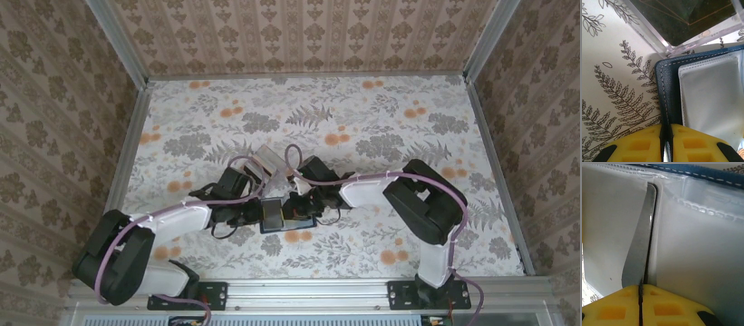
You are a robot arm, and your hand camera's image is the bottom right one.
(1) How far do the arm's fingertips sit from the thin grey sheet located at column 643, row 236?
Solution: 35 mm.
